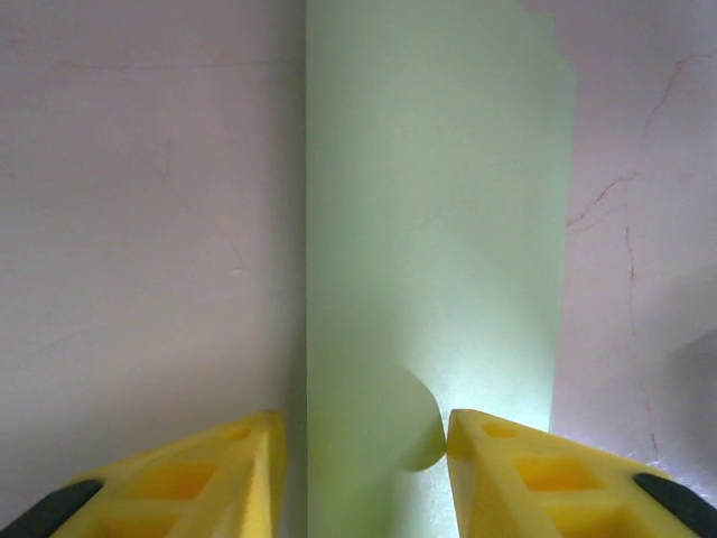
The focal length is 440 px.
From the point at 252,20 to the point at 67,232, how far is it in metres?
0.06

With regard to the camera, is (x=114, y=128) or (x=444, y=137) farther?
(x=444, y=137)

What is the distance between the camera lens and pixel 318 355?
10.3 centimetres

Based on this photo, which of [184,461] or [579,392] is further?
[579,392]

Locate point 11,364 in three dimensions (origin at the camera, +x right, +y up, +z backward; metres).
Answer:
(-0.063, -0.018, -0.079)

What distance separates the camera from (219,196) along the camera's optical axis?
0.09m

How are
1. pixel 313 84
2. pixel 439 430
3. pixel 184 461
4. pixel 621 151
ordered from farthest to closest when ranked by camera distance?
pixel 621 151
pixel 439 430
pixel 313 84
pixel 184 461

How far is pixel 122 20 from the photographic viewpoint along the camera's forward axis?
0.08 metres

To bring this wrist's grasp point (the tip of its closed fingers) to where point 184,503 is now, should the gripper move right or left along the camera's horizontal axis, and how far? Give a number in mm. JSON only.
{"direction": "left", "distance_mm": 25}

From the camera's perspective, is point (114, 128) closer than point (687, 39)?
Yes

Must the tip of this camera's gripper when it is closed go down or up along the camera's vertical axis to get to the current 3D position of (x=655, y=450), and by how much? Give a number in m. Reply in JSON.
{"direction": "down", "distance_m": 0.040}

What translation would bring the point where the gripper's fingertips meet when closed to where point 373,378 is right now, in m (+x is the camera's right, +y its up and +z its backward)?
(0.002, 0.008, -0.015)

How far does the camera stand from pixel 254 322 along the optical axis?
9.9 cm

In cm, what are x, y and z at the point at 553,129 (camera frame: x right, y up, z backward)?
(5.9, 4.2, -13.3)

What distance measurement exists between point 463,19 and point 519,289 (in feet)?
0.25

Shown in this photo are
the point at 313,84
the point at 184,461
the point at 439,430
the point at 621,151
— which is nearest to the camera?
the point at 184,461

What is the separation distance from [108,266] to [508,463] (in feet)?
0.26

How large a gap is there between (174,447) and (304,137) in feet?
0.22

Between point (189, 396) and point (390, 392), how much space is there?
47mm

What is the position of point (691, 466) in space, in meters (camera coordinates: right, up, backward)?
(0.148, -0.088, -0.195)

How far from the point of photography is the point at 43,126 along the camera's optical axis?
0.08 m

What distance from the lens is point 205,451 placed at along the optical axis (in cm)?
7.3

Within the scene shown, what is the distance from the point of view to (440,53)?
0.11 metres

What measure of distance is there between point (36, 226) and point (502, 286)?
0.367 ft

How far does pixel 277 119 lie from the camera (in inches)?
3.76

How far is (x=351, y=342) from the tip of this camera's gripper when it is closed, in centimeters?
2.1

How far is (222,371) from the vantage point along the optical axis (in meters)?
0.10
